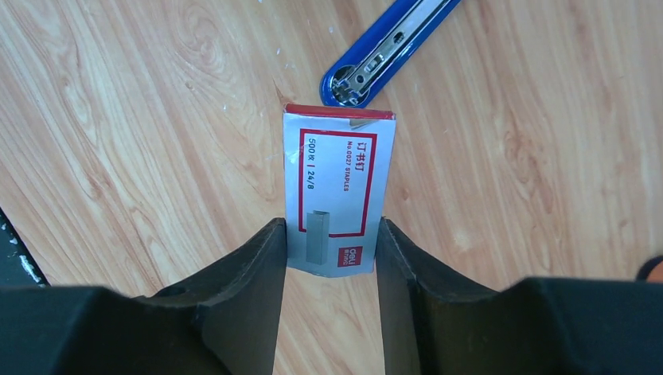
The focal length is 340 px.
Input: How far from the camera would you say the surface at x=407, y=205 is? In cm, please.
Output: 27.1 centimeters
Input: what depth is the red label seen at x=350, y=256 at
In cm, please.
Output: 13.9 centimeters
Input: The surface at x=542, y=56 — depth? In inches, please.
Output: 10.6 inches
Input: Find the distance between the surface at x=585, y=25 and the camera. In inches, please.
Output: 10.6 inches
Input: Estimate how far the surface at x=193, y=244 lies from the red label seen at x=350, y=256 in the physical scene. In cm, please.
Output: 15.4 centimeters
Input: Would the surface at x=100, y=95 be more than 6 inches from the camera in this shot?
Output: yes
